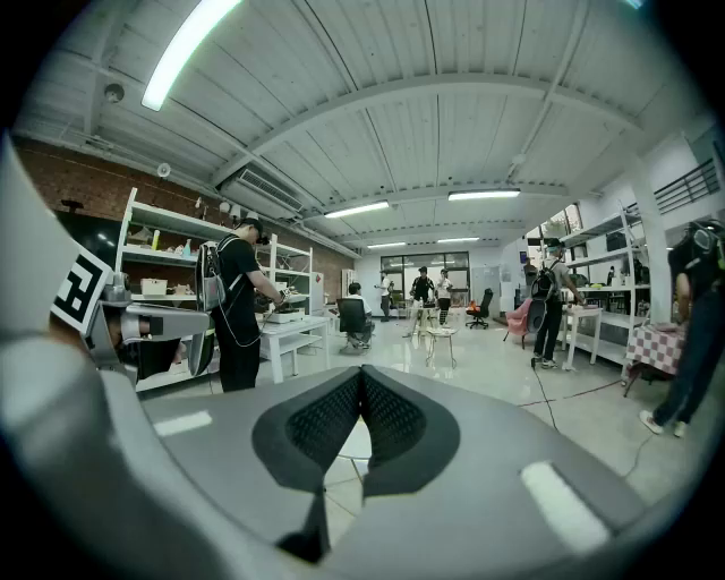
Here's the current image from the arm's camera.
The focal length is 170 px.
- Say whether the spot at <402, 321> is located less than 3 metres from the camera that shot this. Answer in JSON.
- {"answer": false}
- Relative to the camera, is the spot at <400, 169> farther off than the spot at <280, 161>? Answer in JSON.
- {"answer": true}
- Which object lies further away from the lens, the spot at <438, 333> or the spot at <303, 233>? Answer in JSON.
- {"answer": "spot at <303, 233>"}
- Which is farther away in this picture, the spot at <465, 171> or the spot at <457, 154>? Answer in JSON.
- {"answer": "spot at <465, 171>"}
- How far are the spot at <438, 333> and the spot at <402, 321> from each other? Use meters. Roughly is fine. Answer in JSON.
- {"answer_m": 3.1}
